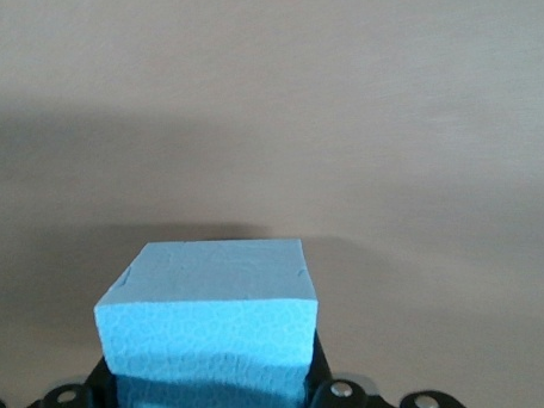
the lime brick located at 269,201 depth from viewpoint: Not in frame.
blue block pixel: 208,353
